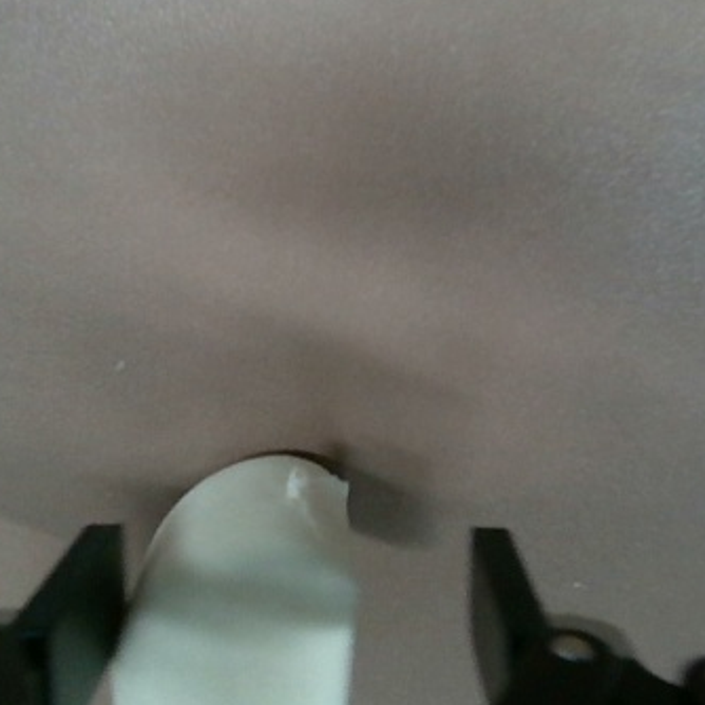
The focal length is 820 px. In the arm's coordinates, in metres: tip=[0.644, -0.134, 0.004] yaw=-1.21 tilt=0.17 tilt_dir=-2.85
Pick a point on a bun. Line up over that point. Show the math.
Bun: pixel (245, 634)
Where the gripper would land: (295, 592)
Gap right in the picture ≈ -0.005 m
Gap up in the picture ≈ 0.015 m (measured in the arm's xy plane; from this camera angle, the point appears below the landing spot)
Picture right, in the arm's axes = (cos(yaw), sin(yaw)) = (cos(-1.21), sin(-1.21)) = (0.353, -0.936)
Picture up, in the arm's axes = (-sin(yaw), cos(yaw)) = (0.936, 0.353)
Move = gap right × picture right + gap up × picture up = -0.005 × (0.353, -0.936) + 0.015 × (0.936, 0.353) = (0.012, 0.010) m
Goal = tip + move = (0.644, -0.134) + (0.012, 0.010) = (0.656, -0.124) m
Distance to move = √(0.012² + 0.010²) = 0.016 m
Lined up before the move (within 0.02 m)? 0.016 < 0.02, so yes
